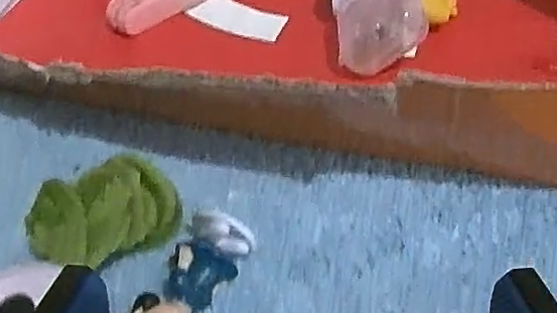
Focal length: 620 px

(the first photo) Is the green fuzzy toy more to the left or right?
Left

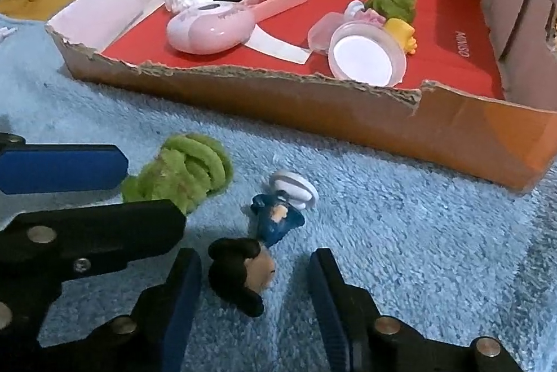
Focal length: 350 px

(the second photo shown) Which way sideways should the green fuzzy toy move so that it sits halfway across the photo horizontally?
Right

